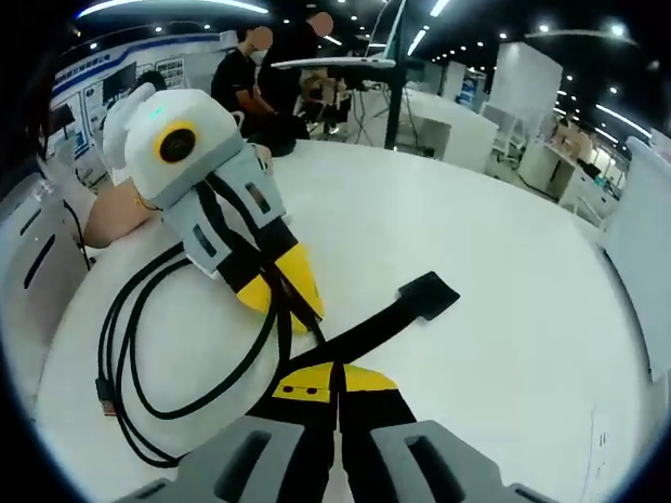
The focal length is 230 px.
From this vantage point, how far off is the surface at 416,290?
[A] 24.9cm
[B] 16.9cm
B
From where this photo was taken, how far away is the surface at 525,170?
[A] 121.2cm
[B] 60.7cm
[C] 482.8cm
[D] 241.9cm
D
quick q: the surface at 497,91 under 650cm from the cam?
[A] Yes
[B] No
A
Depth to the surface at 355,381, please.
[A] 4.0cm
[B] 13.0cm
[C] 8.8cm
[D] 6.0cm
C
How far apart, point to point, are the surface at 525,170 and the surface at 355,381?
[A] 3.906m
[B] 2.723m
A
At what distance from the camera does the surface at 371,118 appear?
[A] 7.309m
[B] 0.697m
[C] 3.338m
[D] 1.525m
D
